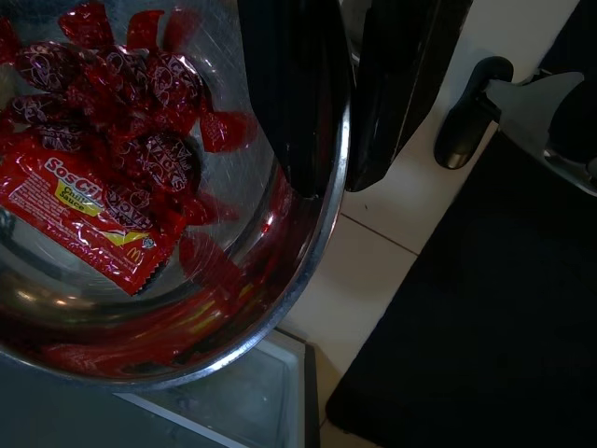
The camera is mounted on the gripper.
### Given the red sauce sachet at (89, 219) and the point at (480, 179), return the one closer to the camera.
The red sauce sachet at (89, 219).

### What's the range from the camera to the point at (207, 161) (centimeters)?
It's roughly 16.6 cm from the lens.

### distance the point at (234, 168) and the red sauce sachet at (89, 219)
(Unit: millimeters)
I get 74 mm.

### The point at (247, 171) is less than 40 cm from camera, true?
yes

